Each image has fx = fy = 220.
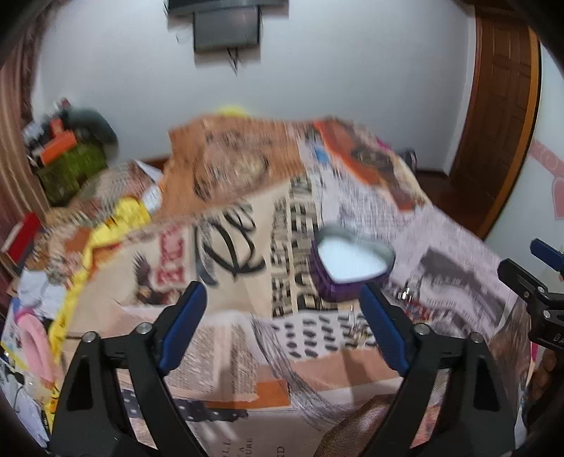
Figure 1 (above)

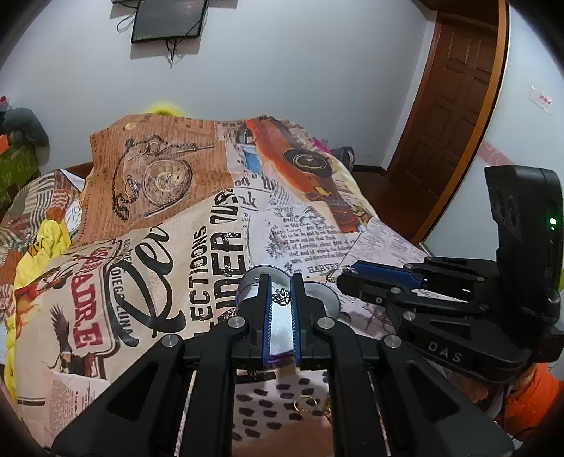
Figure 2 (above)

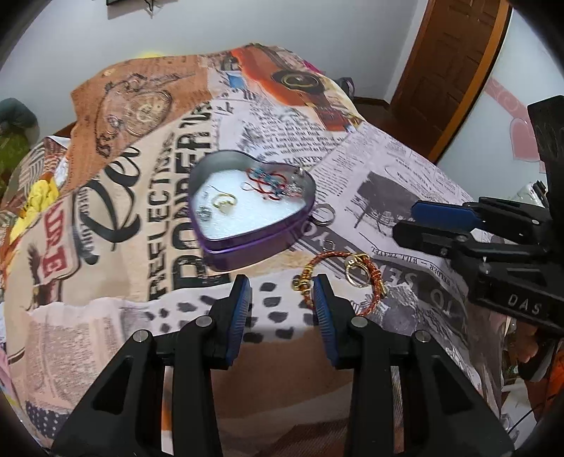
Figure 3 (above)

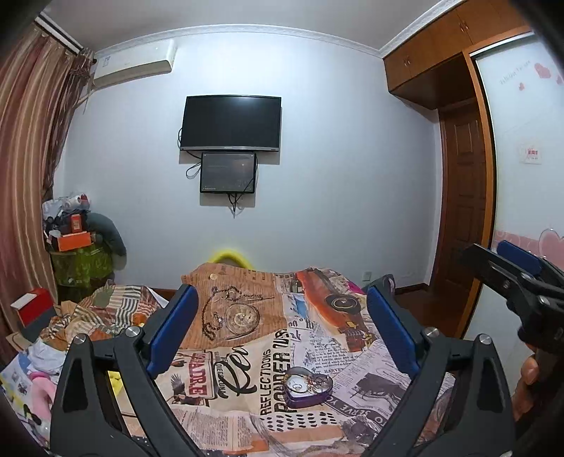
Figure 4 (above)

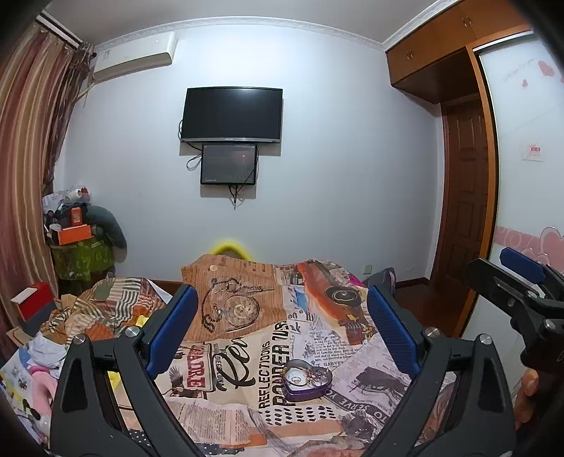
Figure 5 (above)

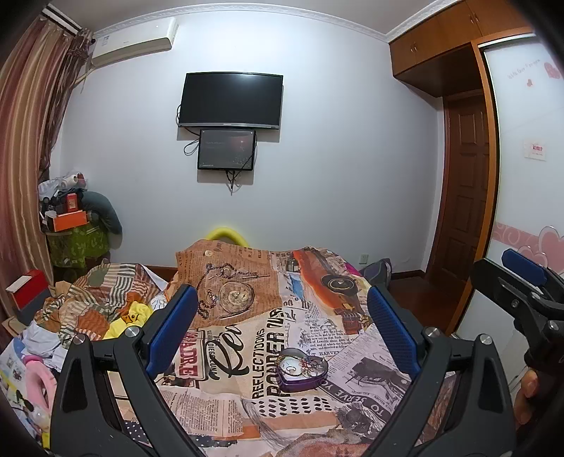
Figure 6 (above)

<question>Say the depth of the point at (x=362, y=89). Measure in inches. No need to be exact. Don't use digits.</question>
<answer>fifty-nine inches</answer>
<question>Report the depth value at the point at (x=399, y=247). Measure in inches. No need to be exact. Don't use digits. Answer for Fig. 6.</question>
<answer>seventy-seven inches</answer>
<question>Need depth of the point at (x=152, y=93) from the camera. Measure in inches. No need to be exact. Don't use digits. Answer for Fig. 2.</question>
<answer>thirty-six inches</answer>
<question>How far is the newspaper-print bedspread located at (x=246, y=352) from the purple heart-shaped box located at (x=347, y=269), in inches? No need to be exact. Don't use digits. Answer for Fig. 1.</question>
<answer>five inches</answer>
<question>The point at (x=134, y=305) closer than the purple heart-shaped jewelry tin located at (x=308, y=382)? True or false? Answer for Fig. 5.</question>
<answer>false</answer>
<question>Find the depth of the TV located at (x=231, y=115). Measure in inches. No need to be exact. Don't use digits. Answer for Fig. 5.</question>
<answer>fifty-four inches</answer>
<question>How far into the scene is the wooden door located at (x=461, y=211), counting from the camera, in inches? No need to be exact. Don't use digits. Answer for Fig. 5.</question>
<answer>sixty inches</answer>
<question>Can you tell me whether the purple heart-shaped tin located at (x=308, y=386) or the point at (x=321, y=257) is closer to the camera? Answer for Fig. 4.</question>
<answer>the purple heart-shaped tin located at (x=308, y=386)</answer>
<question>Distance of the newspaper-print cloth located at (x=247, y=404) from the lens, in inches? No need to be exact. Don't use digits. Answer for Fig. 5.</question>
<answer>twelve inches</answer>
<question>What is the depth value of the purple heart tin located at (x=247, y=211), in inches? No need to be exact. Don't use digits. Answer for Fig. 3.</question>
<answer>six inches</answer>
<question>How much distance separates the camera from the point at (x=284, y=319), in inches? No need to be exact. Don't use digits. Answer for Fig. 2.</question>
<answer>seven inches</answer>
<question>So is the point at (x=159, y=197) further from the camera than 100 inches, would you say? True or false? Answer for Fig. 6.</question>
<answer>false</answer>
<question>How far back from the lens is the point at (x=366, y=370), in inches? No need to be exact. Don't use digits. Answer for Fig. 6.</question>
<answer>fourteen inches</answer>
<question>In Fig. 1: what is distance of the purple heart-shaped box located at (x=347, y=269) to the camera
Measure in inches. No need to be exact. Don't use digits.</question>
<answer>nine inches</answer>
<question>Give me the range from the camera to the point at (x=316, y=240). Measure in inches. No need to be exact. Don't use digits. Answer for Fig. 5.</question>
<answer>sixty-eight inches</answer>
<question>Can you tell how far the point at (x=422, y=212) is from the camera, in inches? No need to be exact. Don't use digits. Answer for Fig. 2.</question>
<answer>sixty-seven inches</answer>
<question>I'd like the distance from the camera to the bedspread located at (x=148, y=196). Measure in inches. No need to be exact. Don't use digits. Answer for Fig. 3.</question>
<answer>seven inches</answer>
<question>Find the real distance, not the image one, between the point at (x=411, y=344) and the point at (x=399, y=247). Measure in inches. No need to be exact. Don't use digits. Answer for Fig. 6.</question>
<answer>eighty-seven inches</answer>
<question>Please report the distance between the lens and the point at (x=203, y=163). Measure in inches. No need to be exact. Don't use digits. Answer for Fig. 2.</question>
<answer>nineteen inches</answer>
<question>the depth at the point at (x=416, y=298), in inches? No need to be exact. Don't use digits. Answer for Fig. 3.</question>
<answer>five inches</answer>
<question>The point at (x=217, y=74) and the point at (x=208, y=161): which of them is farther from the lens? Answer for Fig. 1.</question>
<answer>the point at (x=217, y=74)</answer>
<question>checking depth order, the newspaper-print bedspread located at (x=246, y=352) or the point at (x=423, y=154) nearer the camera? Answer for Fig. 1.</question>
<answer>the newspaper-print bedspread located at (x=246, y=352)</answer>
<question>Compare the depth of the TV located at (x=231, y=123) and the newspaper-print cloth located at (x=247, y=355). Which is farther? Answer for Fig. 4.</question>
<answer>the TV</answer>
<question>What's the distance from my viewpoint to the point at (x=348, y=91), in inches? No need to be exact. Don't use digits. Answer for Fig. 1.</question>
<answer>forty-nine inches</answer>
